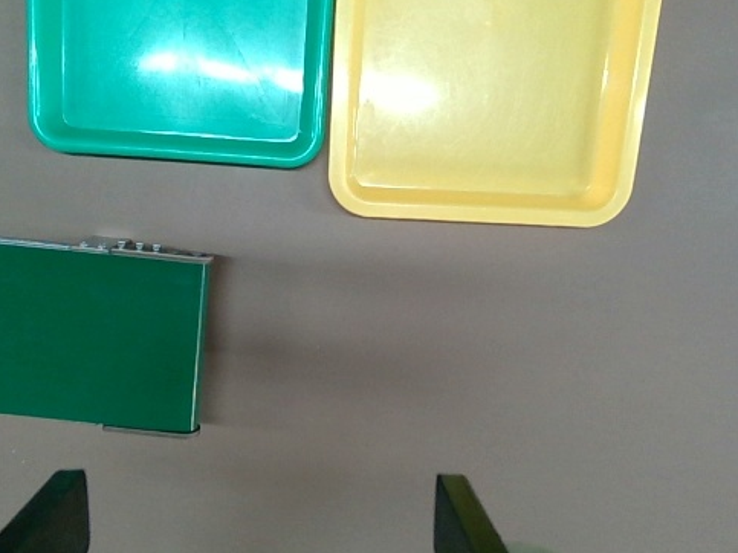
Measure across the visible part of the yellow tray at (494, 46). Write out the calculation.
Actual size ≈ 26.4 cm
Opposite edges: (335, 53), (650, 67)
Apparent size = √((650 − 335)² + (67 − 53)²) = 315 px
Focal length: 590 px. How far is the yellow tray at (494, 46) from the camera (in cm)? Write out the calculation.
Depth = focal length × actual size ÷ apparent size = 590 × 26.4 ÷ 315 = 49.4 cm
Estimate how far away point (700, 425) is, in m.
0.578
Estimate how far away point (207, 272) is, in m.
0.491
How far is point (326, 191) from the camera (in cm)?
53.6
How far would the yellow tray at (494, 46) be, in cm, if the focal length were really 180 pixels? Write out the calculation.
Depth = focal length × actual size ÷ apparent size = 180 × 26.4 ÷ 315 = 15.1 cm
